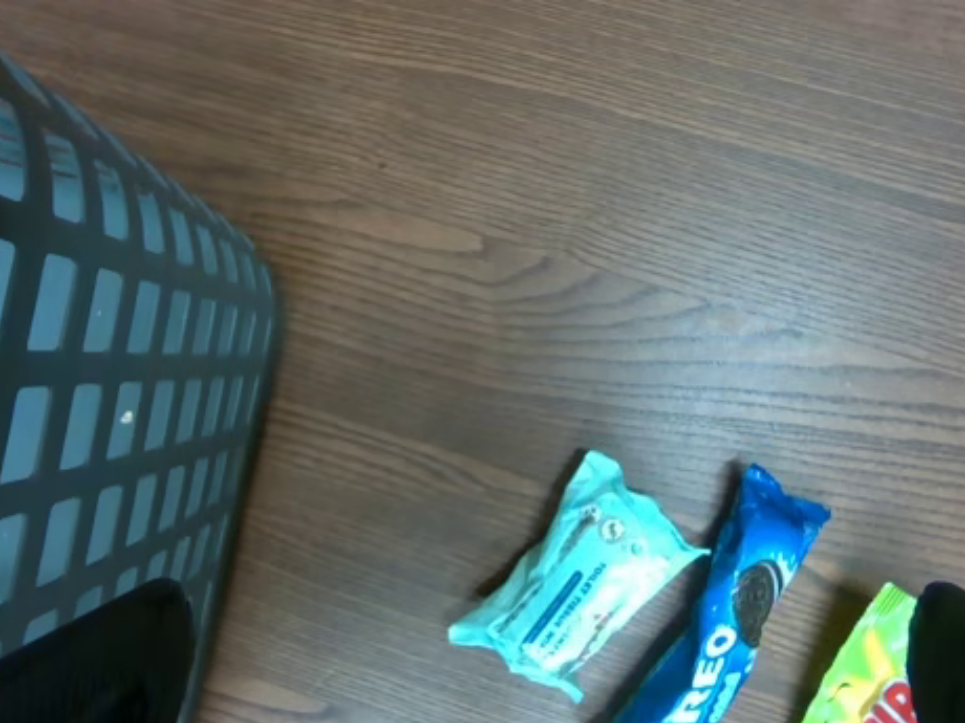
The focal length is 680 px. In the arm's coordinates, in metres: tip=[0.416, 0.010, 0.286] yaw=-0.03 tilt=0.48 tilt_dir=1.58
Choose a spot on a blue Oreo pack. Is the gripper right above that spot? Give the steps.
Blue Oreo pack: pixel (668, 721)
Where the gripper would land: (549, 450)
Error right in the image ≈ 0.061 m
Error up in the image ≈ -0.133 m
Image right, in the arm's axes = (cos(yaw), sin(yaw)) = (cos(-0.03), sin(-0.03)) = (1.000, -0.030)
Image up, in the arm's axes = (-sin(yaw), cos(yaw)) = (0.030, 1.000)
Move = error right × image right + error up × image up = 0.061 × (1.000, -0.030) + (-0.133) × (0.030, 1.000) = (0.057, -0.135) m
Goal = tip + move = (0.416, 0.010) + (0.057, -0.135) = (0.473, -0.125) m
Distance to move = √(0.057² + (-0.135)²) = 0.147 m
Lined up (within 0.02 m)? 0.147 ≥ 0.02, so no
